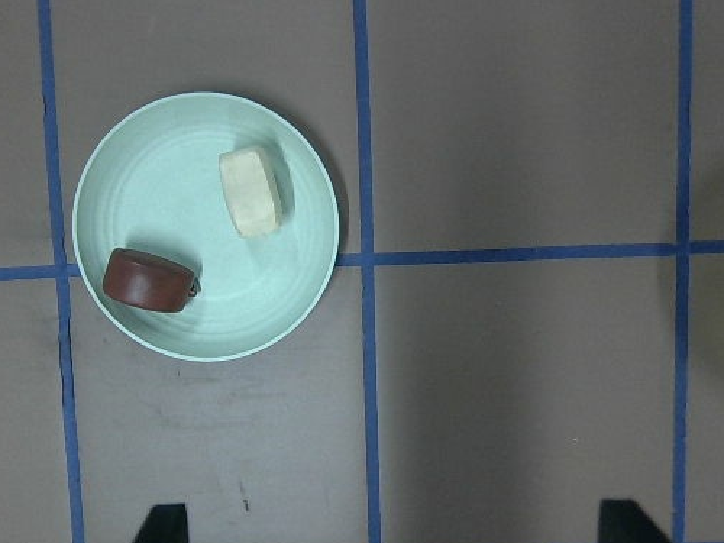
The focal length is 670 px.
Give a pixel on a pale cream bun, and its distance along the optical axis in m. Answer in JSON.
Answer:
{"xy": [254, 191], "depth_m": 0.470}

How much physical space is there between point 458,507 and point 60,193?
40.2 cm

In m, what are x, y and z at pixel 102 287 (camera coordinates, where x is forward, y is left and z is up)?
(0.503, 0.198, -0.012)

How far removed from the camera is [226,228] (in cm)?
51.8

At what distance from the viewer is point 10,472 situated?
536mm

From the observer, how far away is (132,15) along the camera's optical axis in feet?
1.67

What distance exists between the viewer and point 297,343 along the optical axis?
52.9cm

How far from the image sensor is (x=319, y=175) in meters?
0.50

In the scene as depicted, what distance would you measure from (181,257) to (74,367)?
0.413 ft

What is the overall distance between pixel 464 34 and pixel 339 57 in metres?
0.10

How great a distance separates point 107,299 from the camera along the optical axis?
1.652 ft

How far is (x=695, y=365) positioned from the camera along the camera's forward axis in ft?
1.74

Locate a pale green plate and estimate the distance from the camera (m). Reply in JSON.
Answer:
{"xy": [167, 167], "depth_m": 0.514}

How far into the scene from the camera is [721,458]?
53.6cm

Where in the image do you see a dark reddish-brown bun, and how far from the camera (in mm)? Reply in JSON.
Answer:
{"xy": [148, 280], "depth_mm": 477}

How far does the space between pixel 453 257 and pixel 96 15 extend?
33.3 centimetres

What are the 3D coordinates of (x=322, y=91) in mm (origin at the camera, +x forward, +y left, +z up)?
(514, 31, 138)
